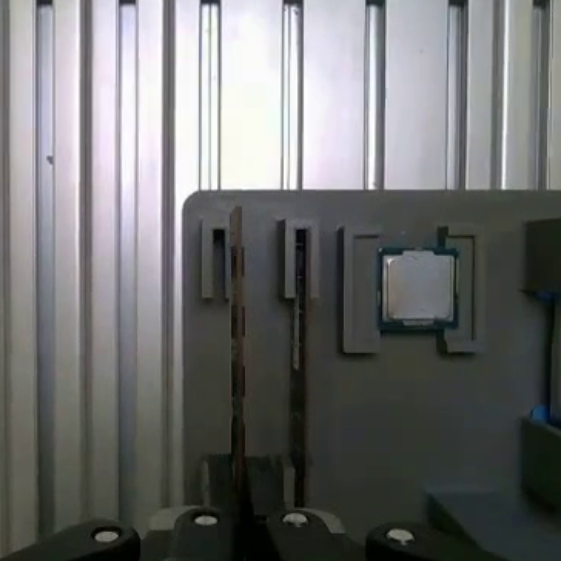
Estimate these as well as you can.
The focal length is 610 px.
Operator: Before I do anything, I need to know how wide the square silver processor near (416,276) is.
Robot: approx. 0.033 m
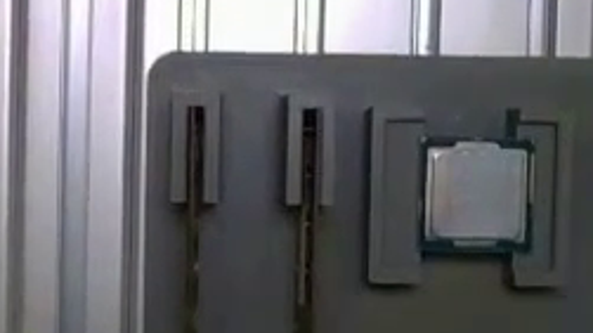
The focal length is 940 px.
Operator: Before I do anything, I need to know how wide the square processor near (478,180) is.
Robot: approx. 0.035 m
